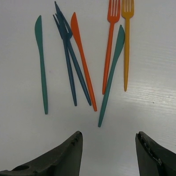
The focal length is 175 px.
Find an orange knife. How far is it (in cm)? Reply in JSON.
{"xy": [83, 58], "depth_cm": 32.0}
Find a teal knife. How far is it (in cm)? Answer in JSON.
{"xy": [41, 66], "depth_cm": 32.8}
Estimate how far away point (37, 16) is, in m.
0.330
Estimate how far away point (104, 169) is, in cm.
32.3
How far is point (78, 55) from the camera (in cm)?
32.3
